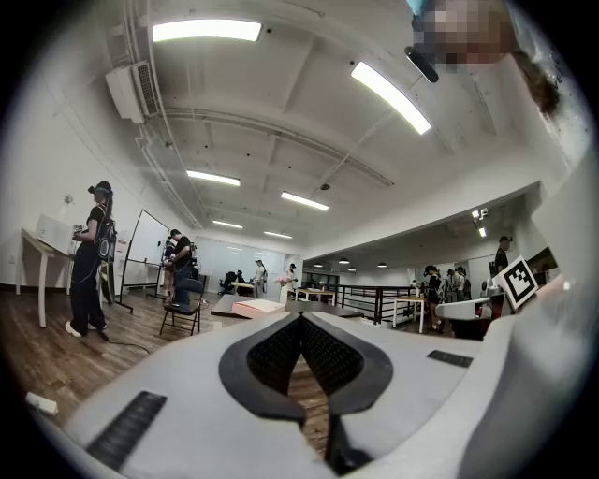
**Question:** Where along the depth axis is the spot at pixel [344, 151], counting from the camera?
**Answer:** Approx. 2.45 m

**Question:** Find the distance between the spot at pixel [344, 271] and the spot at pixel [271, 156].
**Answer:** Approx. 5.57 m

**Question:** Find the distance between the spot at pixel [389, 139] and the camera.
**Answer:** Approx. 2.06 m

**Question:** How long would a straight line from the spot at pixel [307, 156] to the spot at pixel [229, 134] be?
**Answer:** Approx. 1.81 m

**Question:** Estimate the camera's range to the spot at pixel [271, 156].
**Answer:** Approx. 3.09 m

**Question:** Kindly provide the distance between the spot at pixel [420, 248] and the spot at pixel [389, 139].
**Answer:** Approx. 6.48 m

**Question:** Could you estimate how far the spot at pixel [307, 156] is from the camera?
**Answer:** Approx. 2.99 m

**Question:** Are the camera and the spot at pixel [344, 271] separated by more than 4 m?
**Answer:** Yep

